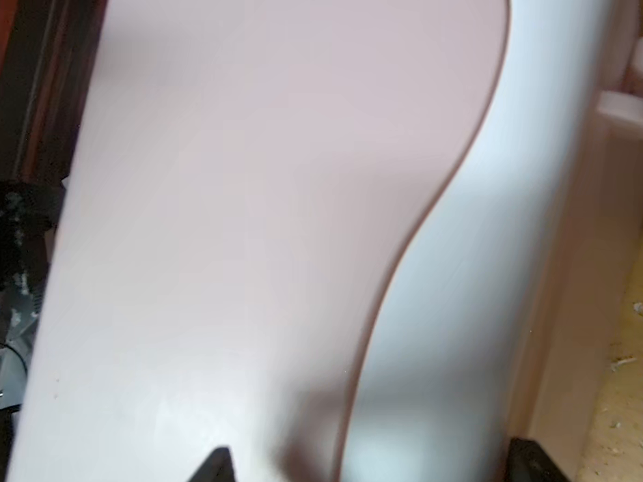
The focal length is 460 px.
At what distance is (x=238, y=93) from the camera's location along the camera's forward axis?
0.386 ft

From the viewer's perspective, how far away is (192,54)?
12.6 centimetres

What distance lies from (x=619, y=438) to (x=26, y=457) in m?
0.232

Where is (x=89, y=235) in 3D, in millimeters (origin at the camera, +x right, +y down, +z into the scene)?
(-72, -2, 152)

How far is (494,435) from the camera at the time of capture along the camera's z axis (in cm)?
8.5

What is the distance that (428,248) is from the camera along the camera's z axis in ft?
0.292

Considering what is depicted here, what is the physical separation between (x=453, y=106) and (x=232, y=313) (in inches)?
2.72

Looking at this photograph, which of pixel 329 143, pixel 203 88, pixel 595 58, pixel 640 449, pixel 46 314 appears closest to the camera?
pixel 595 58

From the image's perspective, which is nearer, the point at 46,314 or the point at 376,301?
the point at 376,301

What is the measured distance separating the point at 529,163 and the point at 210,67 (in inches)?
3.36

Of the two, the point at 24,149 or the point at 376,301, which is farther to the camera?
the point at 24,149

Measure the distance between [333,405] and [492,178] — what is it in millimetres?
54

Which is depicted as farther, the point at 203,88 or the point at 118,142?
the point at 118,142

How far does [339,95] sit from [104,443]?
0.113m

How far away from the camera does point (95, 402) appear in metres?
0.144

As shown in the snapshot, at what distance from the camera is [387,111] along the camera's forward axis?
0.096 m

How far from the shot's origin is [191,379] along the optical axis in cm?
12.2

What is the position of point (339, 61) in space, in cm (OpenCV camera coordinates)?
(0.5, -3.9, 10.4)

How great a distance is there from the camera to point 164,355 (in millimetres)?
128

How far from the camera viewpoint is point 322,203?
0.340 ft

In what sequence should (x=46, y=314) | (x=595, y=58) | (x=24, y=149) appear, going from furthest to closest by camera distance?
(x=24, y=149)
(x=46, y=314)
(x=595, y=58)

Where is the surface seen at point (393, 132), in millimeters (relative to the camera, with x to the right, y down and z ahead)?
(16, -22, 95)

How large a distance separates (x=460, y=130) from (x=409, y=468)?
6.1 centimetres
